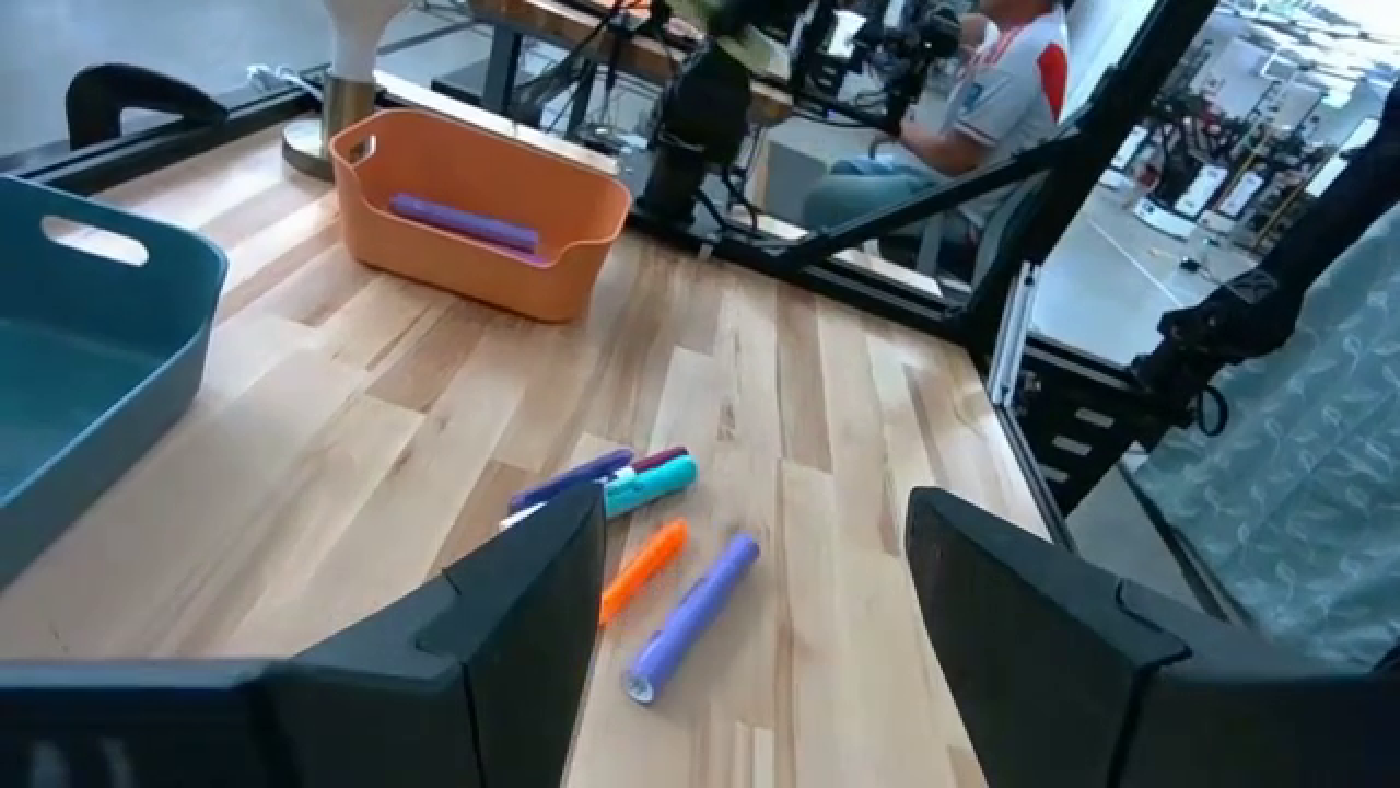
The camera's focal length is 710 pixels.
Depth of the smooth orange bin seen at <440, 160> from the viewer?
I'd estimate 0.592 m.

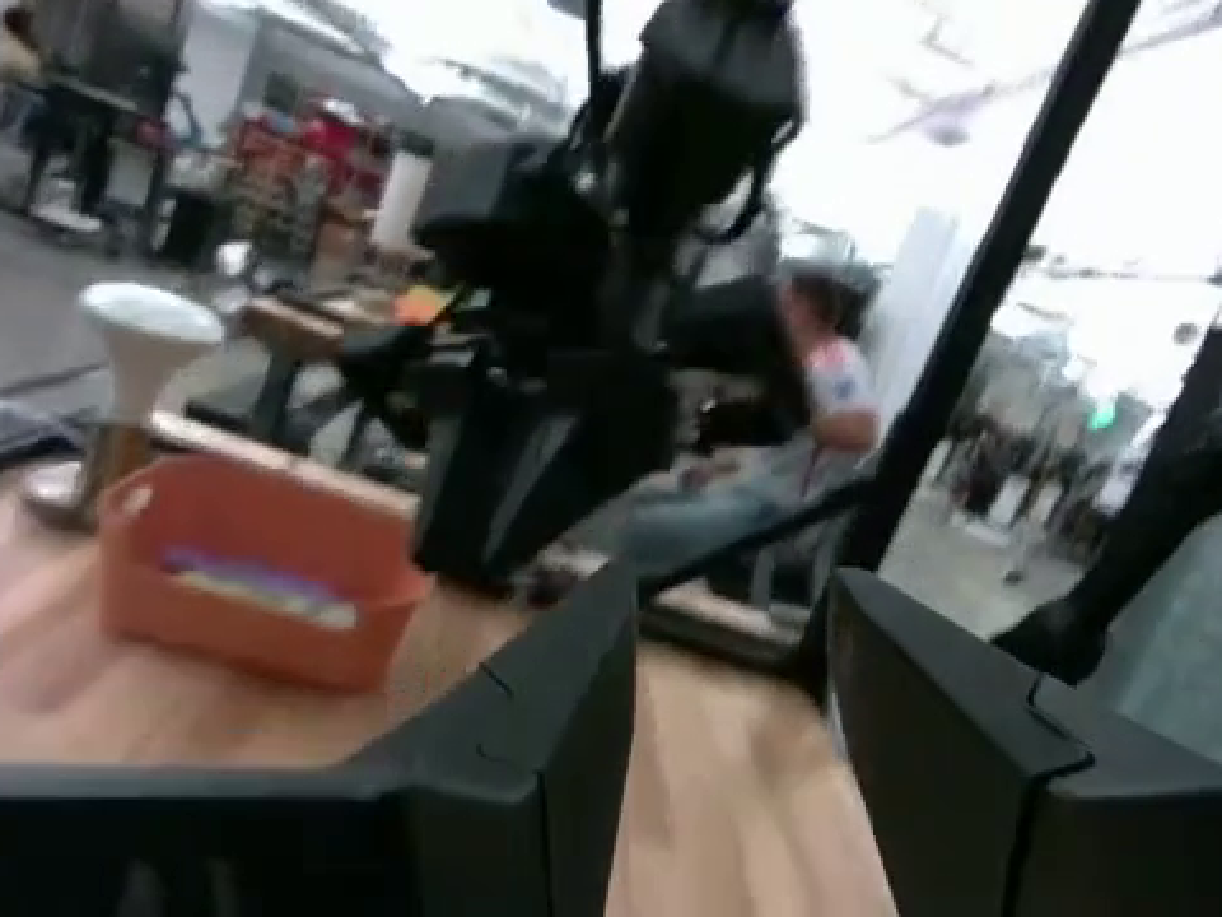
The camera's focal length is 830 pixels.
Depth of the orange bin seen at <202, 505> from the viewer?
I'd estimate 0.607 m.

